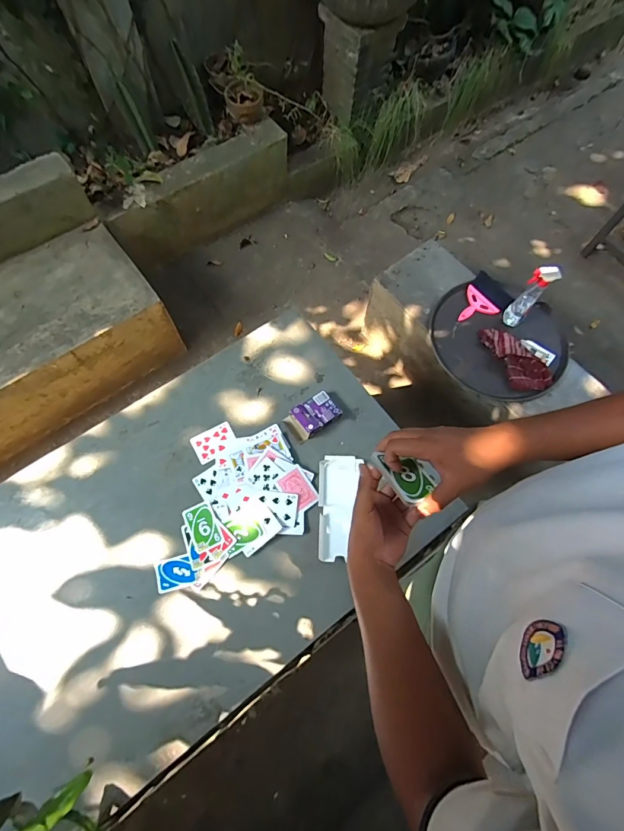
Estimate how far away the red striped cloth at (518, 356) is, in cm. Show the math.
Endpoints: (497, 328), (539, 391)
True size ≈ 23.9 cm
Apparent size = √((539 - 497)² + (391 - 328)²) = 76 px
Focal length ≈ 390 px
Depth = focal length × true size / apparent size = 390 × 23.9 / 76 = 122.6 cm
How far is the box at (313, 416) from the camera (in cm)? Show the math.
Endpoints: (290, 430), (334, 400)
True size ≈ 11.4 cm
Apparent size = √((334 - 290)² + (430 - 400)²) = 53 px
Depth = focal length × true size / apparent size = 390 × 11.4 / 53 = 83.9 cm
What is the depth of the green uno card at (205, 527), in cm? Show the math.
Endpoints: (194, 506), (212, 547)
True size ≈ 8.7 cm
Apparent size = √((212 - 194)² + (547 - 506)²) = 45 px
Depth = focal length × true size / apparent size = 390 × 8.7 / 45 = 75.4 cm
